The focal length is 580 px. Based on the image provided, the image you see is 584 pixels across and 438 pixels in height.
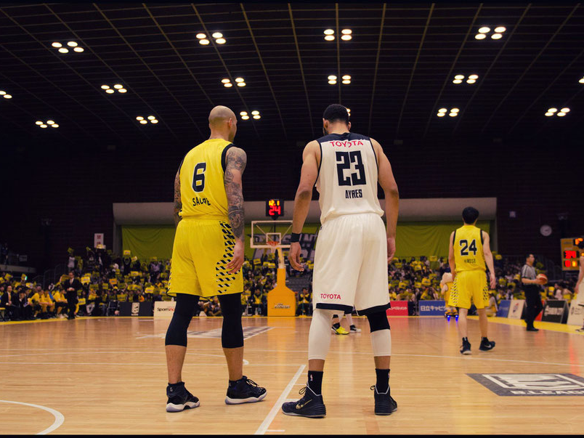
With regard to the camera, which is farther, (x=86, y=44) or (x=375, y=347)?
(x=86, y=44)

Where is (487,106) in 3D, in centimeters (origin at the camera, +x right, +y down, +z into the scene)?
(815, -470, 2425)

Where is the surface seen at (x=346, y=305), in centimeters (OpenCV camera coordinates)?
(35, 55, 370)

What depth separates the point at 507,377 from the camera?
5242mm

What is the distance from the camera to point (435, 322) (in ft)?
57.9

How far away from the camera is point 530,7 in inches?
613

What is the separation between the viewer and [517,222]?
1130 inches

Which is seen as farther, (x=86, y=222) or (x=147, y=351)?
(x=86, y=222)

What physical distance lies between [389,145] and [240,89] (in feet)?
33.9

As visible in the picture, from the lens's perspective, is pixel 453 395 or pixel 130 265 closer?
pixel 453 395

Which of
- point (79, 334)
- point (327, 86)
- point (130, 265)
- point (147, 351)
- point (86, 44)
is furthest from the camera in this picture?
point (130, 265)

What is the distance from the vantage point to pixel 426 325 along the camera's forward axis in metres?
16.2

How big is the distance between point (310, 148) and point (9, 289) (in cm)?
2050

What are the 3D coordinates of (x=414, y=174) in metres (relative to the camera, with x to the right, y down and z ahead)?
(6.19, -2.24, 29.34)

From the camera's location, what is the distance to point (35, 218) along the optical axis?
3051 cm

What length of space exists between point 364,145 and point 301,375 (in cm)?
252

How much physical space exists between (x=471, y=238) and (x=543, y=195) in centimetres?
2306

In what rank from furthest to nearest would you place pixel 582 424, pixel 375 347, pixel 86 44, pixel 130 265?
pixel 130 265, pixel 86 44, pixel 375 347, pixel 582 424

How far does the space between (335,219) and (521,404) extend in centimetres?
177

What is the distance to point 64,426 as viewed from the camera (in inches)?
128

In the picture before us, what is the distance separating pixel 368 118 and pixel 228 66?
829cm

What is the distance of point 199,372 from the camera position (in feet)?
18.7

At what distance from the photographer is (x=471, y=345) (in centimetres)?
900
